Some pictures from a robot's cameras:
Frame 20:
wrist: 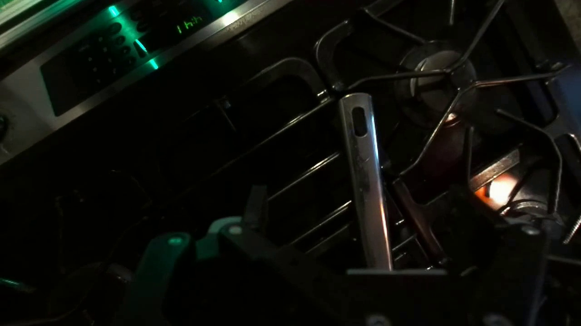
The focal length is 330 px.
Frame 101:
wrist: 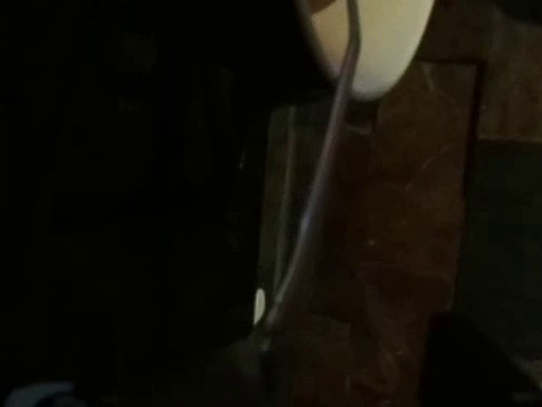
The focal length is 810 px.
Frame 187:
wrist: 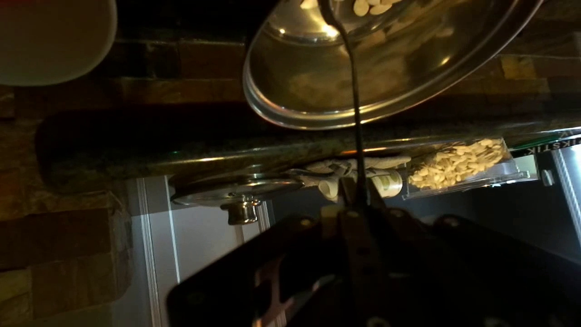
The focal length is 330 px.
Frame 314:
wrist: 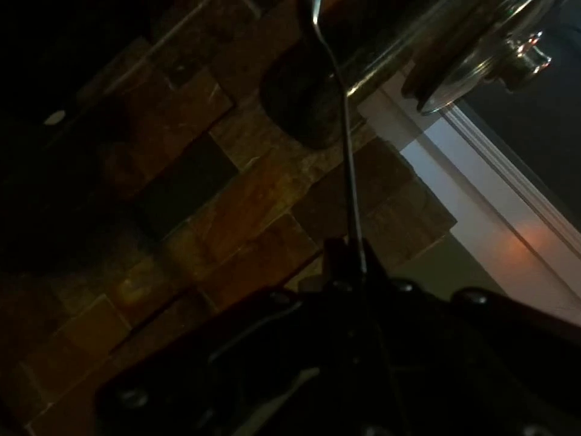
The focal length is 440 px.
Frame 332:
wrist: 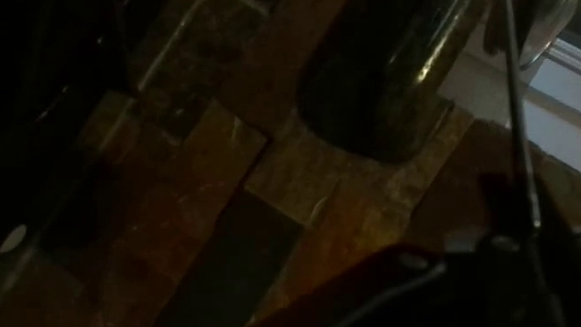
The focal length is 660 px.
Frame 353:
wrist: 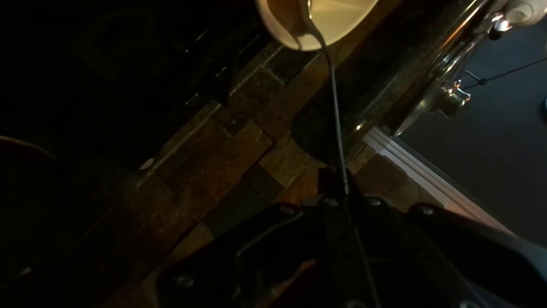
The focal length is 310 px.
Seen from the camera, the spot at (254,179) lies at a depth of 37.9cm.
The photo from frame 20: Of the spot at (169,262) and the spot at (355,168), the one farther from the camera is the spot at (355,168).
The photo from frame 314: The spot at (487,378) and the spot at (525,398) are 0.7cm apart.
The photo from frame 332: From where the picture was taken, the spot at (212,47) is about 42.1cm away.
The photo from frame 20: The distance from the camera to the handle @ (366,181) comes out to 26.3cm.
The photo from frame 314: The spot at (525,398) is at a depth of 7.9cm.
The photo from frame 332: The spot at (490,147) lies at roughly 37.0cm from the camera.
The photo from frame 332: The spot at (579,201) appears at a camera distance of 35.1cm.
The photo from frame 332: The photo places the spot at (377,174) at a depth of 38.3cm.
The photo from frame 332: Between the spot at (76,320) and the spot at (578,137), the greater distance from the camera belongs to the spot at (578,137).
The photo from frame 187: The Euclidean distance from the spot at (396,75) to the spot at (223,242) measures 184.4cm.
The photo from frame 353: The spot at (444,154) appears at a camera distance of 208.5cm.
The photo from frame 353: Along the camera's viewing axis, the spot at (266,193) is 37.4cm out.
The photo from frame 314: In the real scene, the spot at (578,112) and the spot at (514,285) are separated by 88.0cm, point to point.
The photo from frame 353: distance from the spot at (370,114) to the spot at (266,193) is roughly 14.9cm
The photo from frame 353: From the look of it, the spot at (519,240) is 10.4cm from the camera.
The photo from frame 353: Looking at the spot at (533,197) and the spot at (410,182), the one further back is the spot at (533,197).
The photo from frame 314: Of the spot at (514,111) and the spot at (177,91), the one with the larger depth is the spot at (514,111).
